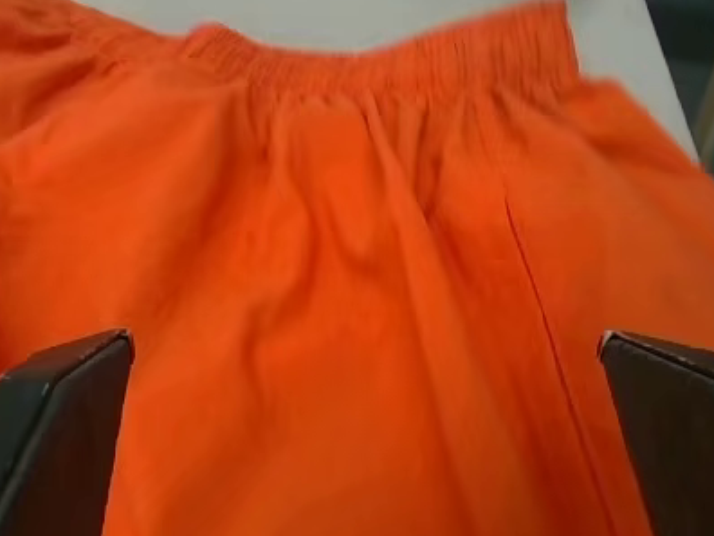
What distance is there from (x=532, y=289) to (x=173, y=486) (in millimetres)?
101

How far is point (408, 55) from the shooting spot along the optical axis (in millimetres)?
255

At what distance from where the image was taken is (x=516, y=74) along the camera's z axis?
0.786 feet

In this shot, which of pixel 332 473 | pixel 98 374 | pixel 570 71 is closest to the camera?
pixel 98 374

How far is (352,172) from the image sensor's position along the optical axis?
0.22 meters

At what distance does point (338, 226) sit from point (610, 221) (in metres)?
0.07

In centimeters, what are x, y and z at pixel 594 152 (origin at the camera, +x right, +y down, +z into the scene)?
(6.6, -3.2, 20.8)

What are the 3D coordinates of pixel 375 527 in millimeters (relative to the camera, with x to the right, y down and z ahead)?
(4, 58, 154)

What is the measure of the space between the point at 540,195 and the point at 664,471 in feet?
0.40

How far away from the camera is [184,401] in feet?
0.57

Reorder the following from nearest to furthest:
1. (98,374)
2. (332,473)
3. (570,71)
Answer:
(98,374), (332,473), (570,71)

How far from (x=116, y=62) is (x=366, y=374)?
0.16 meters

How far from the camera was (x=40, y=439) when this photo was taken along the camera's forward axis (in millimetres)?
66

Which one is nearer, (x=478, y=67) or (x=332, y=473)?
(x=332, y=473)

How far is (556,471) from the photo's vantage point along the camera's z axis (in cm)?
15.9

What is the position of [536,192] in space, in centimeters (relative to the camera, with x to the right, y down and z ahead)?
(4.9, -2.0, 20.1)

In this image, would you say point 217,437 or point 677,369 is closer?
point 677,369

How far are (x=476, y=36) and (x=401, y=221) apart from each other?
0.09 metres

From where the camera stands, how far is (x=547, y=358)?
0.17 metres

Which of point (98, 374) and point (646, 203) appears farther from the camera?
point (646, 203)

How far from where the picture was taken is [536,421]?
0.545 feet

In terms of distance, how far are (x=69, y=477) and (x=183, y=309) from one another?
0.399 ft

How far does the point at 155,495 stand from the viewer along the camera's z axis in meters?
0.16
